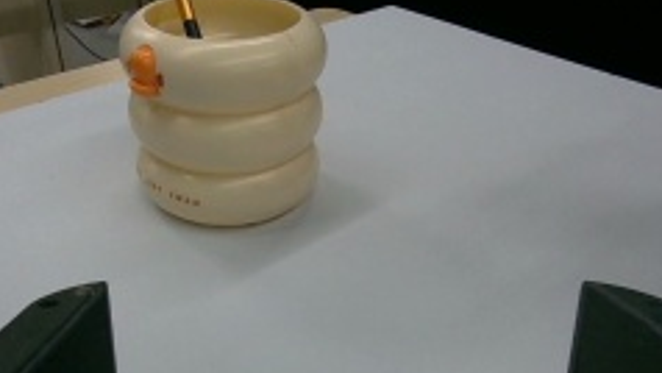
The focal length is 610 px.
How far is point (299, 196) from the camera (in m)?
0.329
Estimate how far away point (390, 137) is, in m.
0.418
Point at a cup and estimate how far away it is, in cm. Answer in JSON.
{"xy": [223, 101], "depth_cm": 27.5}
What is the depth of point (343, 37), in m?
0.580
